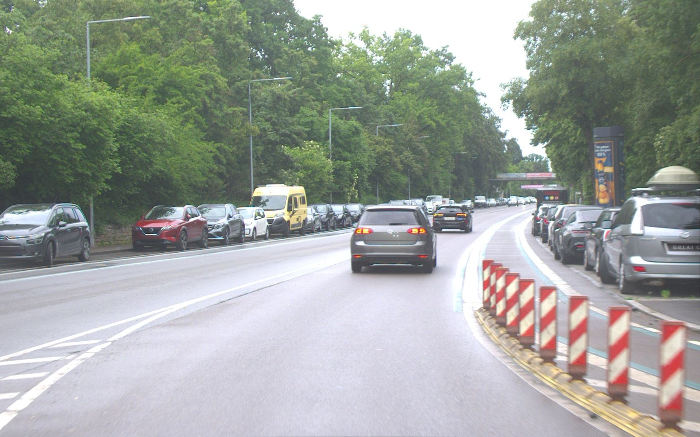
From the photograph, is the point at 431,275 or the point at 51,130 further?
the point at 51,130

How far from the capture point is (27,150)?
37.7 m

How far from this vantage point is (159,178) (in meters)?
53.9

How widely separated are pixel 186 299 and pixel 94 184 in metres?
22.8

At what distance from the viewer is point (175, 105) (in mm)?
51206

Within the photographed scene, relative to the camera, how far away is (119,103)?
4034 centimetres

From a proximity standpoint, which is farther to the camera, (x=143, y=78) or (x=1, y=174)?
(x=143, y=78)

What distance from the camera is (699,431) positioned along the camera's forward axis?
26.4 ft

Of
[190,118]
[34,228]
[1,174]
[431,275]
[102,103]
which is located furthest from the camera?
[190,118]

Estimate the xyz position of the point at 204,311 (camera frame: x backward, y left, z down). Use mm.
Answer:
(-16868, 1935, 1310)

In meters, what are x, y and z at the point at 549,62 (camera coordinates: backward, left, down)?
(-66.26, -10.73, -7.97)

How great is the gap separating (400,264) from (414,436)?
17.3 meters

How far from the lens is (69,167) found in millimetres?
39200

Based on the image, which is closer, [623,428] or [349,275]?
[623,428]

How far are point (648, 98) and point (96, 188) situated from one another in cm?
4485

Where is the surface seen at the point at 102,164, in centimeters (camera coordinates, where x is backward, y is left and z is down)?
(-4013, 788, -158)

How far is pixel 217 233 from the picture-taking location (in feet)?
155

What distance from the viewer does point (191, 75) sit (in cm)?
5606

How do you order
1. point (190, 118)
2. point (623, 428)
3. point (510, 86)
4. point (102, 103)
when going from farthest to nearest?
1. point (510, 86)
2. point (190, 118)
3. point (102, 103)
4. point (623, 428)

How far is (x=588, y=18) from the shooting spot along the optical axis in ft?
208

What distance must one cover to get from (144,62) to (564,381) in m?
48.0

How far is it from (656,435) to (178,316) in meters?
9.54

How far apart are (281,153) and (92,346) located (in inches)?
2354
